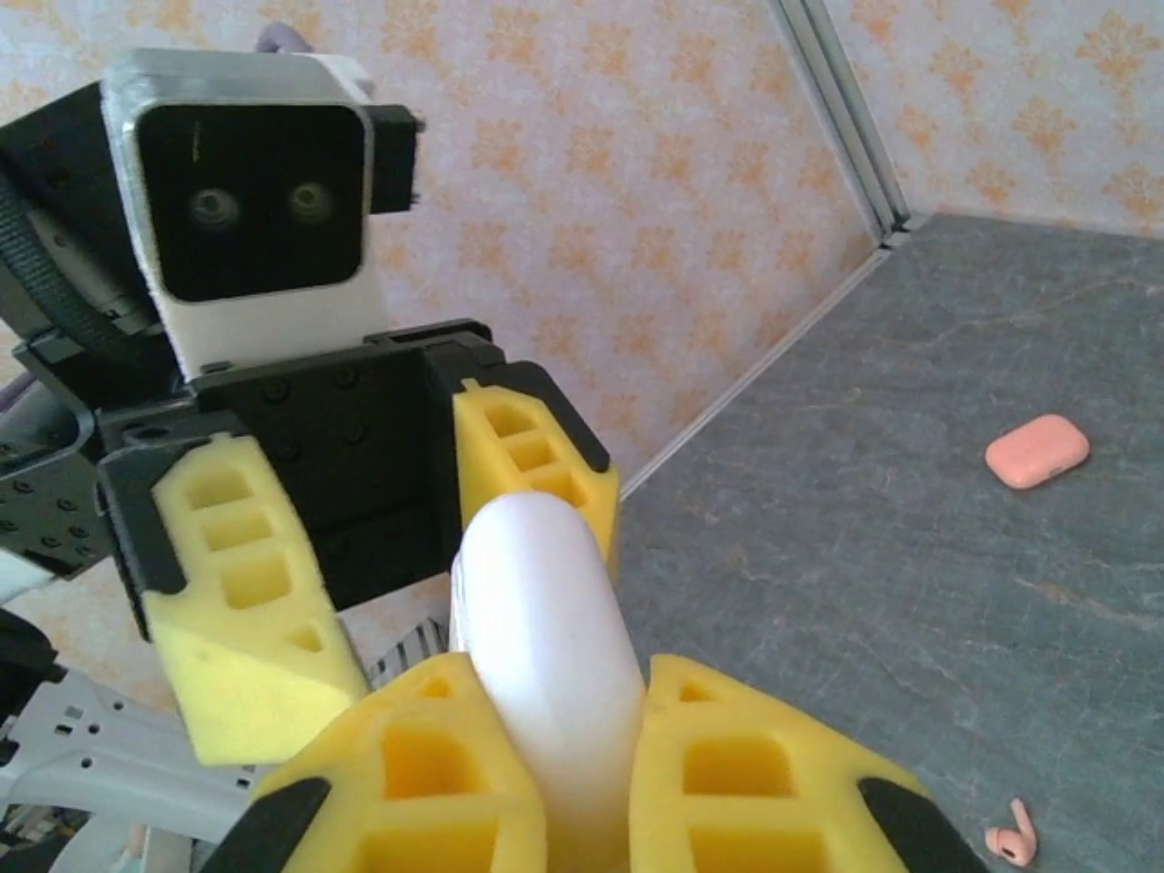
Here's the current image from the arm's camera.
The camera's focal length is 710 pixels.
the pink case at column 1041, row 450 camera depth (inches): 19.4
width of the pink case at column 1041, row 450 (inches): 1.6
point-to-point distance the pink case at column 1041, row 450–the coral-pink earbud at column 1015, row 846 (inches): 10.2
